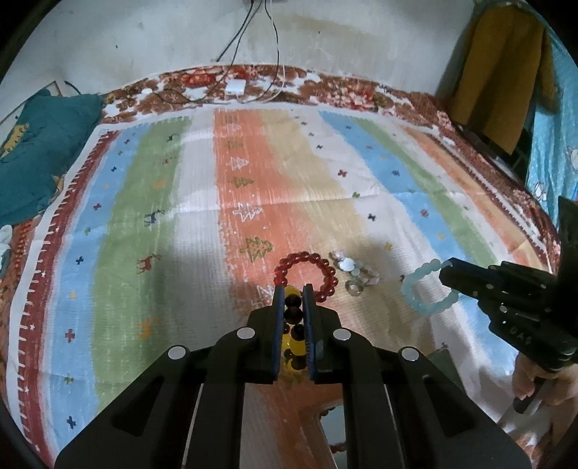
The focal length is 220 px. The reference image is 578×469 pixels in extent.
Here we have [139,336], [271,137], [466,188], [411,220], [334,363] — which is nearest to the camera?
[334,363]

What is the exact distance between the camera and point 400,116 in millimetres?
787

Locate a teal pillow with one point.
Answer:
[39, 151]

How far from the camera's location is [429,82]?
0.878 m

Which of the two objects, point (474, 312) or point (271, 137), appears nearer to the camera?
point (474, 312)

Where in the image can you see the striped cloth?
(252, 180)

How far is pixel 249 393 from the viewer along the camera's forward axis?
6.65 inches

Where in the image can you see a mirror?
(336,426)

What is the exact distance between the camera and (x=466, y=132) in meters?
0.835

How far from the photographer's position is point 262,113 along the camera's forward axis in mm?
541

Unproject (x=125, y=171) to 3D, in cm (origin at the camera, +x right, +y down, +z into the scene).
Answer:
(-33.4, -13.5, 33.5)

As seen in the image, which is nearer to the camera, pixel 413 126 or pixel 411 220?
pixel 411 220

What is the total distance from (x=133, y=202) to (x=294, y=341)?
33.5 centimetres

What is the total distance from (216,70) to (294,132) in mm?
547

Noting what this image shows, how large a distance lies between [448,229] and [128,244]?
557 mm

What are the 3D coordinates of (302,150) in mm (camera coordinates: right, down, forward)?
(22, -188, 449)

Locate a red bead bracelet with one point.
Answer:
(306, 274)

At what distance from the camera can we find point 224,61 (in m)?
0.672

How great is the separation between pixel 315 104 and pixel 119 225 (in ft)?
2.236

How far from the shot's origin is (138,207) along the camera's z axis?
286mm

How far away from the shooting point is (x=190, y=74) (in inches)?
24.98
